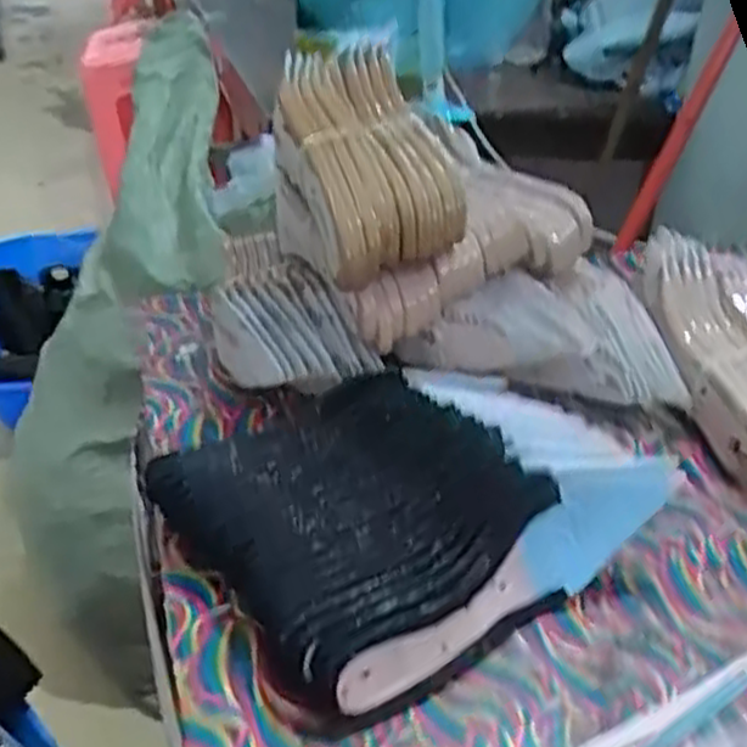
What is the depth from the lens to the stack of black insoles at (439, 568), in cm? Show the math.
Opposite edges: (274, 700), (675, 461)
Physical size parallel to the image plane: about 28.3 cm
Size in pixels = sqrt((675 - 274)^2 + (700 - 461)^2) = 467 px
Focal length: about 920 px
Depth = focal length * physical size / size in pixels = 920 * 28.3 / 467 = 55.8 cm
